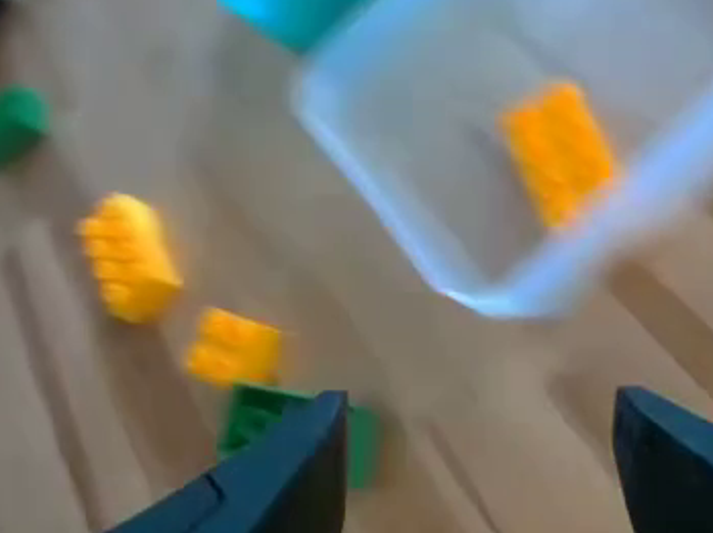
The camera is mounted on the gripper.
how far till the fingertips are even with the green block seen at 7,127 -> 0.346 m
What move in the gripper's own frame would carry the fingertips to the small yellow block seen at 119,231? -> 0.171 m left, 0.031 m down, 0.240 m forward
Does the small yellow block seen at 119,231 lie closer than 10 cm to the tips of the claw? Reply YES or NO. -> NO
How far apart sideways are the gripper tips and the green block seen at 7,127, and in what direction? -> 0.285 m left
